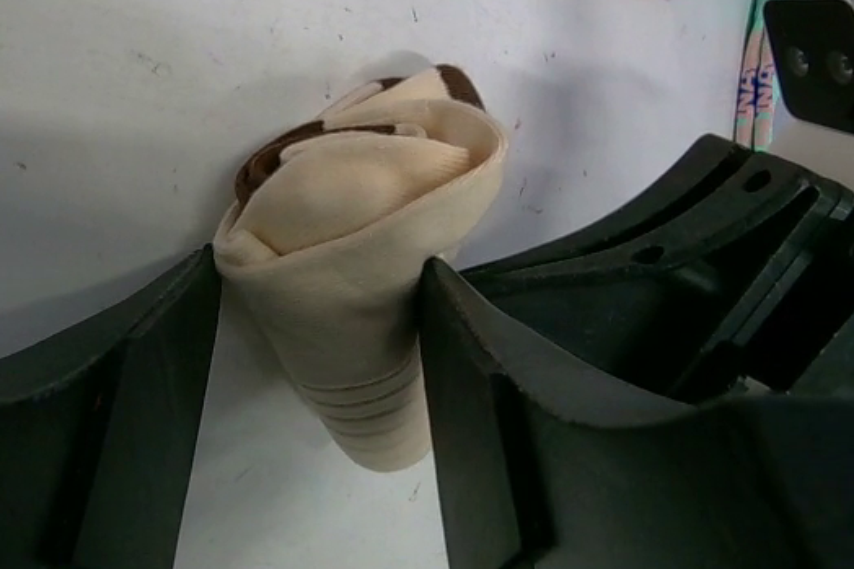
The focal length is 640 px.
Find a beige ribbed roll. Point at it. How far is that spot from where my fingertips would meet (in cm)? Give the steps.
Where the fingertips would meet: pixel (317, 267), depth ~ 14.9 cm
Beige ribbed roll: pixel (362, 237), depth ~ 13.2 cm
Ahead = object depth - fingertip depth = 13.2 - 14.9 = -1.7 cm
Right of the fingertips ~ 1.0 cm
Down from the fingertips ~ -0.8 cm
Straight-line distance = sqrt(ahead**2 + right**2 + down**2) = sqrt((-1.7)**2 + 1.0**2 + (-0.8)**2) = 2.1 cm
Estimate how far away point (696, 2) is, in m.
0.42
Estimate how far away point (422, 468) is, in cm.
23.2
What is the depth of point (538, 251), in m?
0.19
